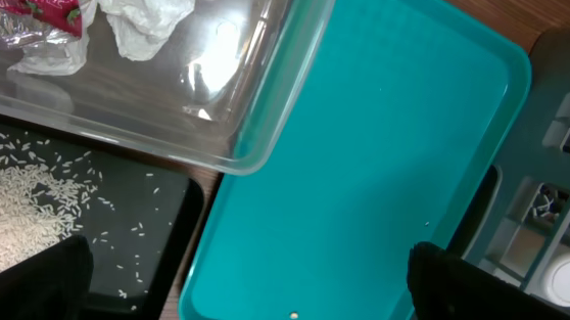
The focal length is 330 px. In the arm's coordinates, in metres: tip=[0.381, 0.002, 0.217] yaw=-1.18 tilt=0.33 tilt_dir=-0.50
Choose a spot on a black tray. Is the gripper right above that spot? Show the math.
Black tray: at (167, 209)
Where the gripper would land: (186, 115)
Error right in the picture ≈ -0.022 m
Error up in the picture ≈ -0.090 m
Picture right, in the arm's axes = (cos(yaw), sin(yaw)) = (cos(-1.18), sin(-1.18)) = (0.381, -0.925)
Picture up, in the arm's axes = (-sin(yaw), cos(yaw)) = (0.925, 0.381)
Move = error right × picture right + error up × picture up = -0.022 × (0.381, -0.925) + (-0.090) × (0.925, 0.381) = (-0.092, -0.014) m
New position = tip + move = (0.381, 0.002) + (-0.092, -0.014) = (0.289, -0.012) m
Distance to move = √((-0.092)² + (-0.014)²) = 0.093 m
Lined up (within 0.02 m)? 0.093 ≥ 0.02, so no
